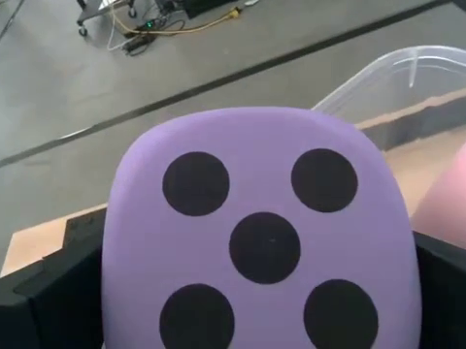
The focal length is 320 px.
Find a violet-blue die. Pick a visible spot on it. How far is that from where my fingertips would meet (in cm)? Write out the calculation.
Where the fingertips would meet: pixel (253, 232), depth: about 11.0 cm
Violet-blue die: pixel (260, 233), depth: about 7.4 cm
Ahead = object depth - fingertip depth = 7.4 - 11.0 = -3.6 cm
Right of the fingertips: about -0.2 cm
Down from the fingertips: about -0.6 cm
Distance = sqrt(ahead^2 + right^2 + down^2) = sqrt((-3.6)^2 + (-0.2)^2 + (-0.6)^2) = 3.7 cm
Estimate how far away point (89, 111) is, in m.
2.123
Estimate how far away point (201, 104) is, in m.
1.844
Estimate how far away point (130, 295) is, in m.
0.071
